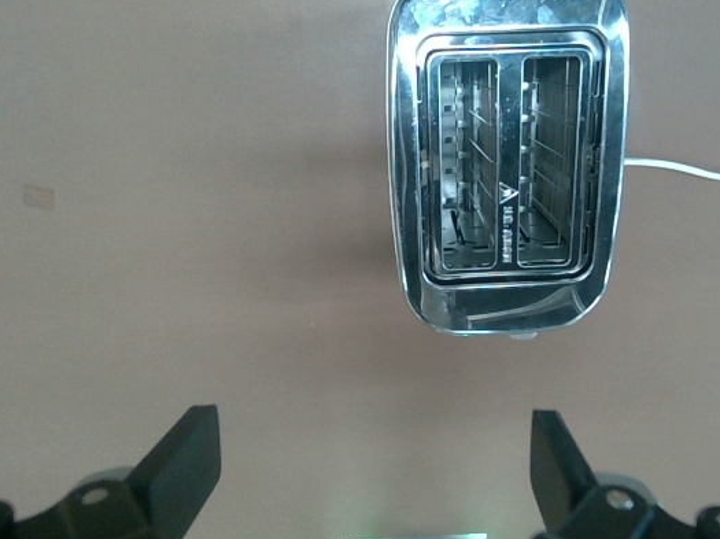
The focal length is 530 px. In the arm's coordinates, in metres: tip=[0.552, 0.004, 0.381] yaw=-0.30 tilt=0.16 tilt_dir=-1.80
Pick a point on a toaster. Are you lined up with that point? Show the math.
Toaster: at (510, 144)
Where the gripper would land: (392, 233)
Error right in the image ~ 0.079 m
Error up in the image ~ 0.060 m
Image right, in the arm's axes = (cos(yaw), sin(yaw)) = (cos(-0.30), sin(-0.30)) = (0.955, -0.296)
Image up, in the arm's axes = (-sin(yaw), cos(yaw)) = (0.296, 0.955)
Move = error right * image right + error up * image up = 0.079 * (0.955, -0.296) + 0.060 * (0.296, 0.955) = (0.093, 0.034) m
Goal = tip + move = (0.552, 0.004) + (0.093, 0.034) = (0.645, 0.038) m
Distance to move = sqrt(0.093**2 + 0.034**2) = 0.099 m
Lined up (within 0.02 m)? 0.099 >= 0.02, so no
